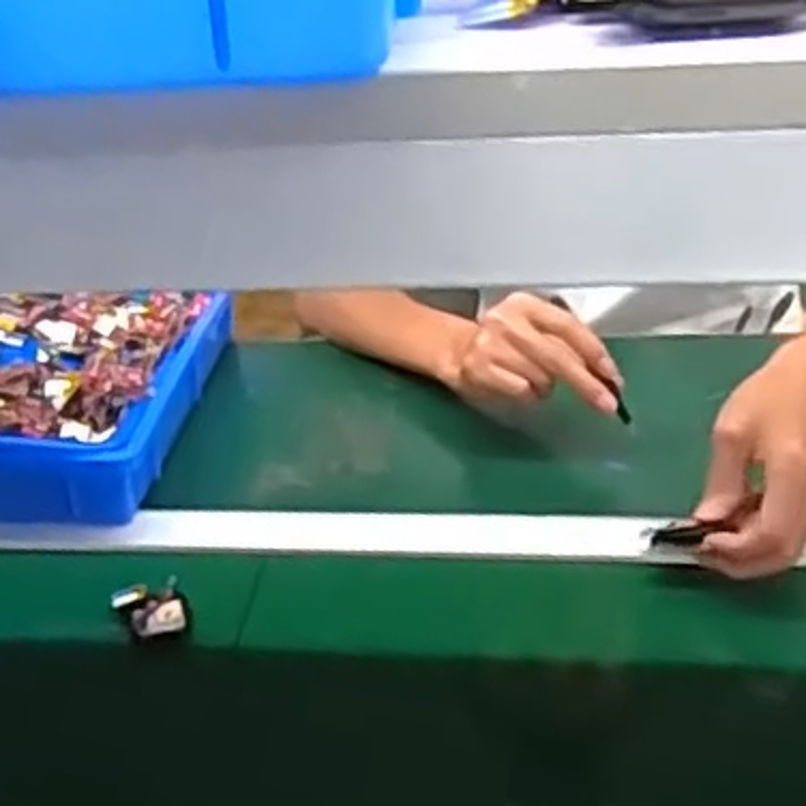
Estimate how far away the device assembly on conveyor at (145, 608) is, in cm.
78.4
